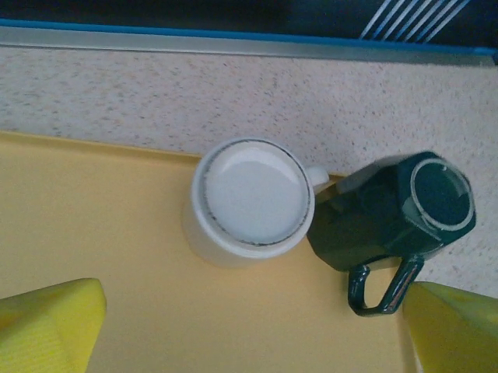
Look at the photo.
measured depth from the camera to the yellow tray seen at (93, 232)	231 mm
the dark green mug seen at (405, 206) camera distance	180 mm
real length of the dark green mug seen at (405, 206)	123 mm
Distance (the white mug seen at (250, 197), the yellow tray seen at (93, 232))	131 mm
